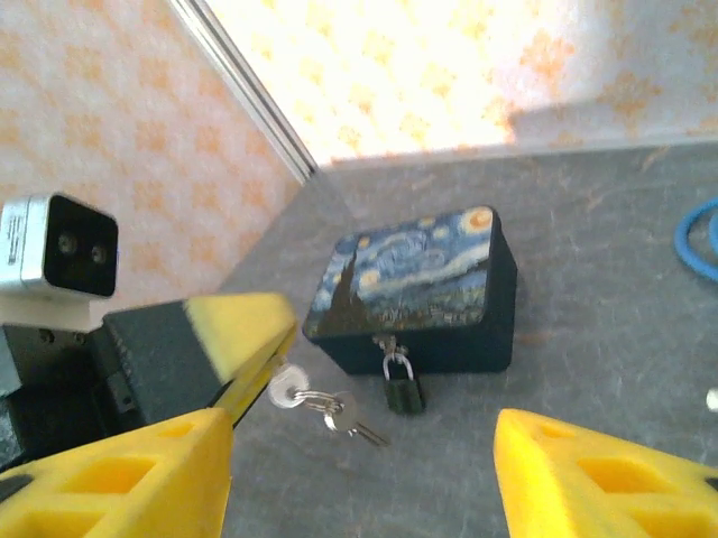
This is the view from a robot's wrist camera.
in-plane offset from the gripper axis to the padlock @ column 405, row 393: Right: 3 centimetres, down: 19 centimetres.
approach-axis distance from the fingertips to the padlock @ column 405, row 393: 22 centimetres.
